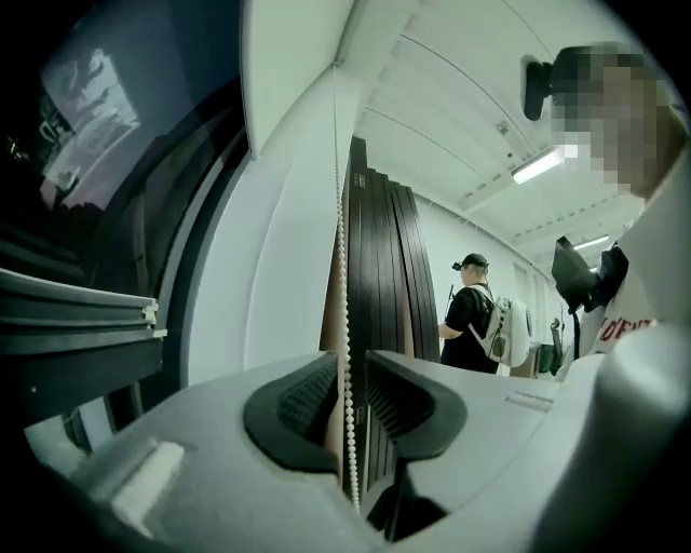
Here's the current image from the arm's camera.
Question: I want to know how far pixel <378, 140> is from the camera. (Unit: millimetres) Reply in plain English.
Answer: The depth of pixel <378, 140> is 1403 mm.

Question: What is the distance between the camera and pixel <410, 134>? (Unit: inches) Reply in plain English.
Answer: From the viewpoint of this photo, pixel <410, 134> is 49.4 in away.

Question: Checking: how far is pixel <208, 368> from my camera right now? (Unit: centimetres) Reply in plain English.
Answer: From the viewpoint of this photo, pixel <208, 368> is 21.5 cm away.

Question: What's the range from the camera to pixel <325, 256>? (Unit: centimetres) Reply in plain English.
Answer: The depth of pixel <325, 256> is 32.6 cm.

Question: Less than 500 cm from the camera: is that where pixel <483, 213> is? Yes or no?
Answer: Yes.

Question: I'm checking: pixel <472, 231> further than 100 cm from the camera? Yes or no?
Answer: Yes.

